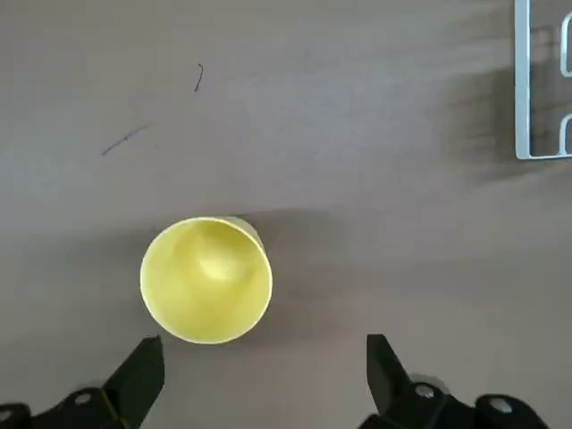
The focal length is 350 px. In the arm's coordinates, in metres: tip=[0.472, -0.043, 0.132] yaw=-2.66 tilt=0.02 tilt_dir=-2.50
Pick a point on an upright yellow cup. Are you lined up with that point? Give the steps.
Upright yellow cup: at (206, 281)
Where the gripper would land: (272, 293)
Error right in the image ≈ -0.052 m
Error up in the image ≈ -0.009 m (measured parallel to the ground, though from here the point appears above the landing spot)
Image right, in the arm's axes = (cos(yaw), sin(yaw)) = (cos(-2.66), sin(-2.66)) = (-0.886, -0.463)
Image up, in the arm's axes = (-sin(yaw), cos(yaw)) = (0.463, -0.886)
Move = error right * image right + error up * image up = -0.052 * (-0.886, -0.463) + (-0.009) * (0.463, -0.886) = (0.042, 0.032) m
Target = tip + move = (0.472, -0.043) + (0.042, 0.032) = (0.514, -0.011) m
Distance to move = sqrt(0.042^2 + 0.032^2) = 0.053 m
Lined up (within 0.02 m)? 0.053 >= 0.02, so no
